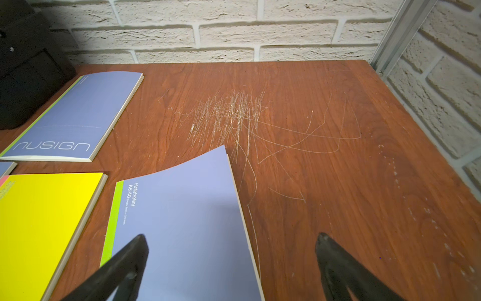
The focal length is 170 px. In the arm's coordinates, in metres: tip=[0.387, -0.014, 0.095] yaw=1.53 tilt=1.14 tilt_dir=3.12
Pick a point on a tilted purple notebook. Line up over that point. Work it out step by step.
Tilted purple notebook: pixel (182, 208)
Going straight down, the gripper lands at: (239, 265)
Error right in the picture ≈ -0.064 m
Error up in the picture ≈ 0.051 m
Picture right, in the arm's axes = (cos(yaw), sin(yaw)) = (cos(1.53), sin(1.53)) = (0.041, 0.999)
Picture up, in the arm's axes = (-sin(yaw), cos(yaw)) = (-0.999, 0.041)
Move = error right × picture right + error up × picture up = -0.064 × (0.041, 0.999) + 0.051 × (-0.999, 0.041) = (-0.054, -0.062) m
Target = tip + move = (0.387, -0.014) + (-0.054, -0.062) = (0.333, -0.076) m
Length of the move = √((-0.054)² + (-0.062)²) = 0.082 m
Already lined up (within 0.02 m)? 0.082 ≥ 0.02, so no
